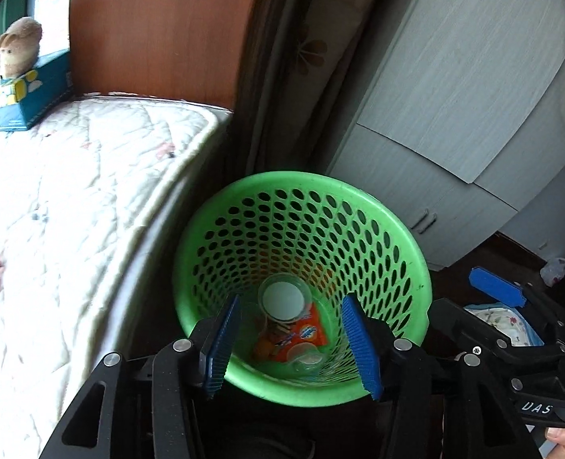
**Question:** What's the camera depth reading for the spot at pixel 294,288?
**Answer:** Along the camera's viewing axis, the spot at pixel 294,288 is 17.5 inches out.

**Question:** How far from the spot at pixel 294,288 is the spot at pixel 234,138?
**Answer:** The Euclidean distance from the spot at pixel 234,138 to the spot at pixel 294,288 measures 11.0 inches.

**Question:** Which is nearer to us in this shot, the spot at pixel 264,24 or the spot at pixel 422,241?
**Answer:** When the spot at pixel 264,24 and the spot at pixel 422,241 are compared by distance to the camera, the closer is the spot at pixel 264,24.

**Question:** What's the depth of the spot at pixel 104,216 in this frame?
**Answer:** The camera's distance to the spot at pixel 104,216 comes out to 6.3 inches.

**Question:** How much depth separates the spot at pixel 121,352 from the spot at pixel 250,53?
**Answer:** The distance from the camera to the spot at pixel 250,53 minus the distance to the spot at pixel 121,352 comes out to 3.9 inches.

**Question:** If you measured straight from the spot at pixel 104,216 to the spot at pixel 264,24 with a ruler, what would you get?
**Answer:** The estimated distance from the spot at pixel 264,24 to the spot at pixel 104,216 is 9.7 inches.

